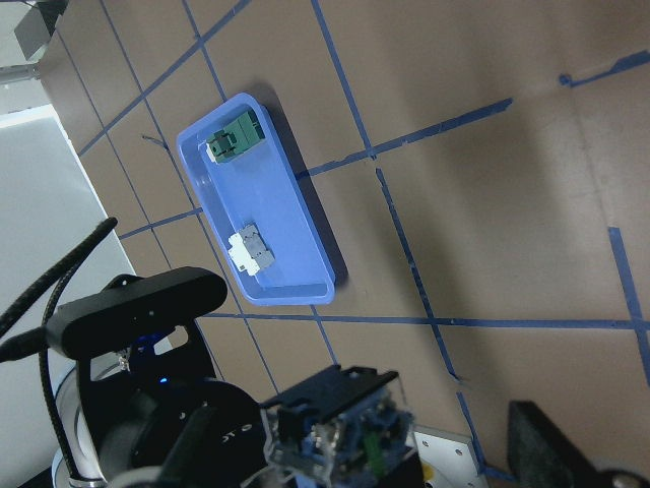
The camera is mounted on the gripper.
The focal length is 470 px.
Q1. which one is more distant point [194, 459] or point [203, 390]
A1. point [203, 390]

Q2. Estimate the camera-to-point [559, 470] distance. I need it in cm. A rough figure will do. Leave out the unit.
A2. 11

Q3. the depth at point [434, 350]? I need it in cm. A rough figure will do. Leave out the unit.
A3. 65

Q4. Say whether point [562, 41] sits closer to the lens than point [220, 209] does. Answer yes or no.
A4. yes

